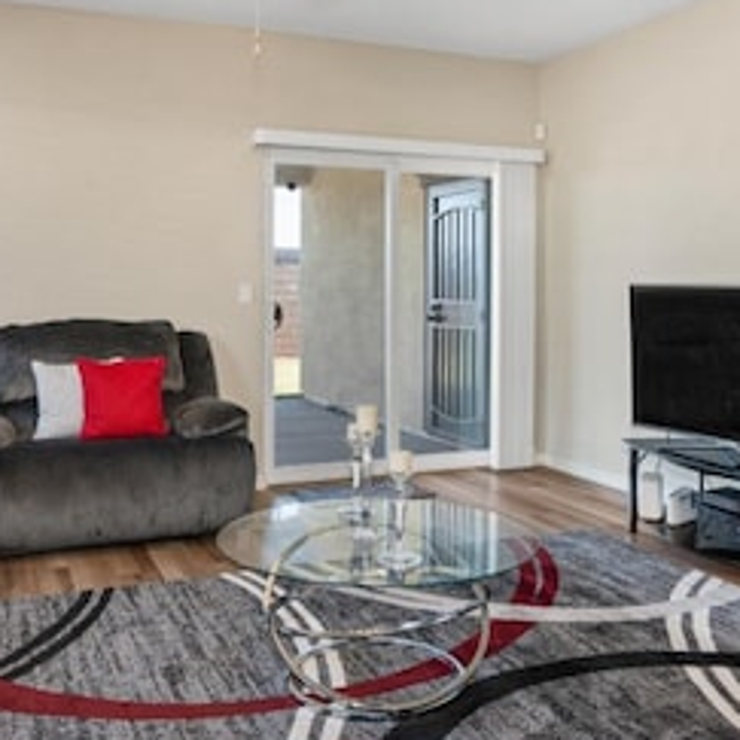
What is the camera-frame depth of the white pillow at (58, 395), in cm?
465.6
